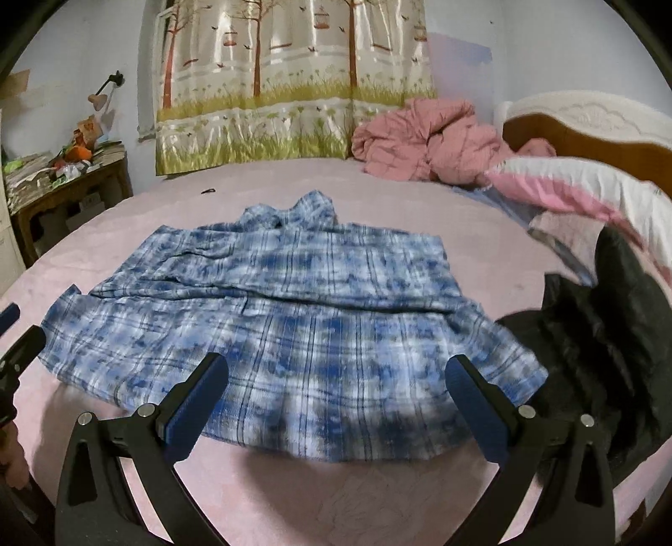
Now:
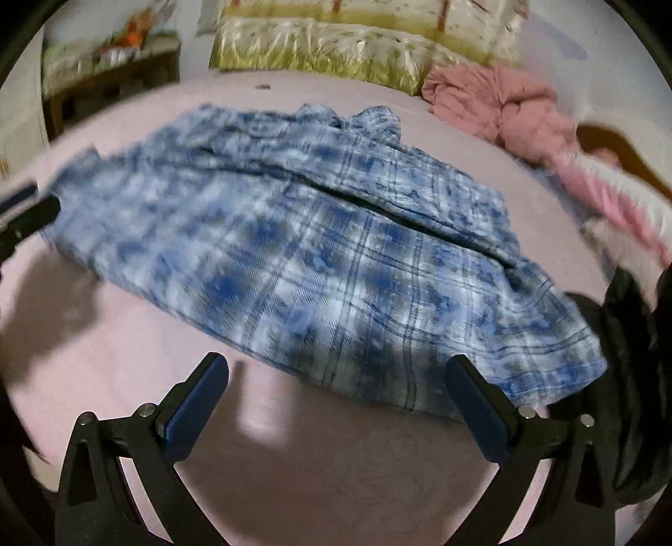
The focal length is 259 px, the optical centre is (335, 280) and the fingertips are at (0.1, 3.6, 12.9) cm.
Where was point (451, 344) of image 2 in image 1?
[398, 402]
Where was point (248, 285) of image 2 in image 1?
[232, 400]
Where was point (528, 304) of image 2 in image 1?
[469, 342]
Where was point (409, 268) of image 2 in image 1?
[353, 350]
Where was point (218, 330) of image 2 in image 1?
[218, 434]
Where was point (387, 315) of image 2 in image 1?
[339, 396]
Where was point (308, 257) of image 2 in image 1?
[271, 366]
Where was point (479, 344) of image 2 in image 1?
[425, 393]
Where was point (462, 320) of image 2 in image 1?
[405, 380]
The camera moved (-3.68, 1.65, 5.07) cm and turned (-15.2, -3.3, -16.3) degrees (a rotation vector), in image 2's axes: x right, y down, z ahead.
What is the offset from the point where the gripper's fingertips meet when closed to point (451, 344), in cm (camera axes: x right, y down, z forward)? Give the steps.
Match in image 1: (398, 402)
Lens distortion: too large to triangulate
Depth ≈ 15.0 cm
Right of the camera ≈ 7.4 cm
Down from the camera ≈ 4.1 cm
From the fingertips = (right, down, depth) − fingertips = (7.4, 4.1, 15.0) − (0.1, 3.6, 12.9) = (7.3, 0.5, 2.1) cm
Between the fingers? no
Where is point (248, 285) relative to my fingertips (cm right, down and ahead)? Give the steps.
Match in image 1: (232, 400)
Lens distortion: too large to triangulate
Depth ≈ 15.6 cm
Right of the camera ≈ -5.4 cm
Down from the camera ≈ 0.3 cm
From the fingertips = (right, down, depth) − fingertips = (-5.4, 0.3, 15.6) − (0.1, 3.6, 12.9) = (-5.5, -3.3, 2.7) cm
Between the fingers? no
